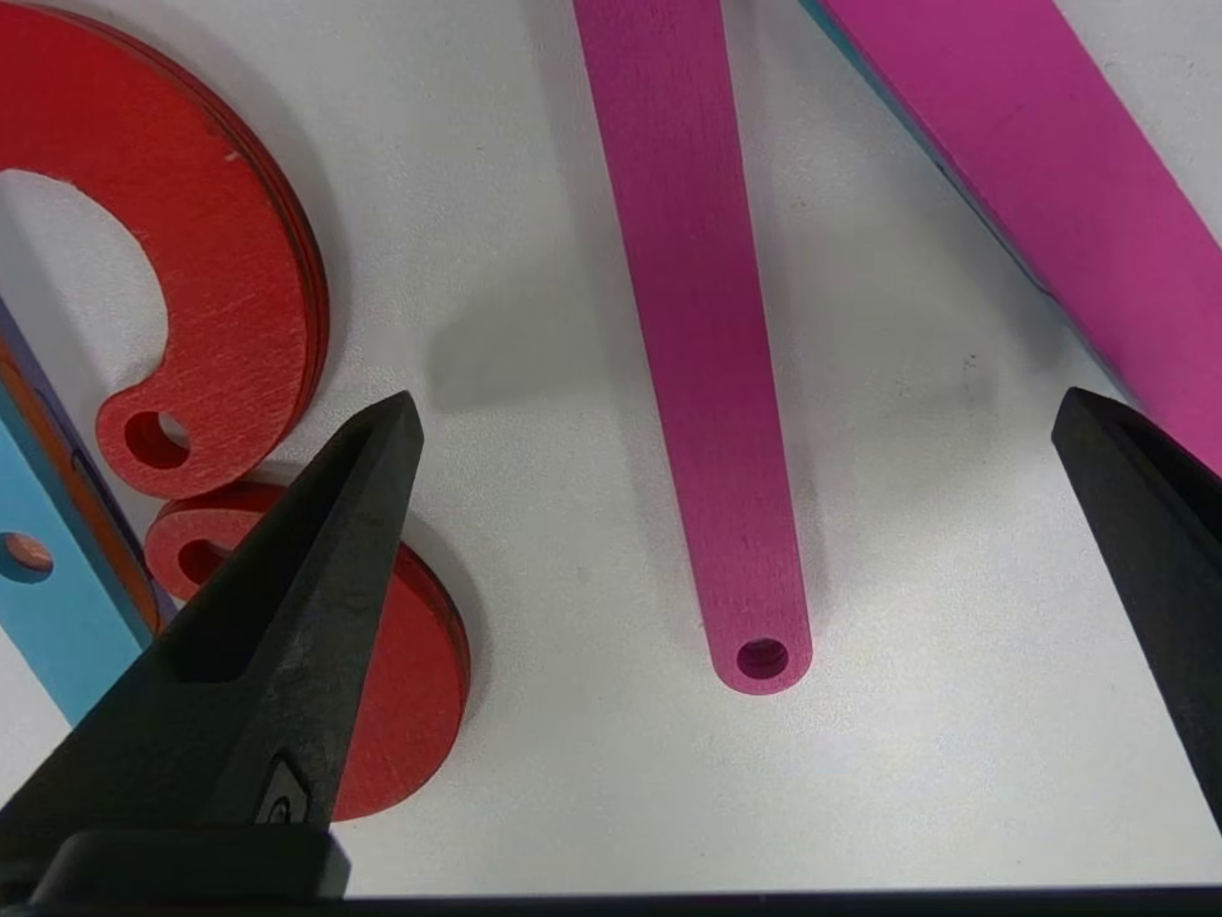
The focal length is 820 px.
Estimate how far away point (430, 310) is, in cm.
12.6
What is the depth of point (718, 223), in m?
0.116
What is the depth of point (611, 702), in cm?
15.8
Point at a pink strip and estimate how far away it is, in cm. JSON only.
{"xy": [653, 40], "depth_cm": 10.6}
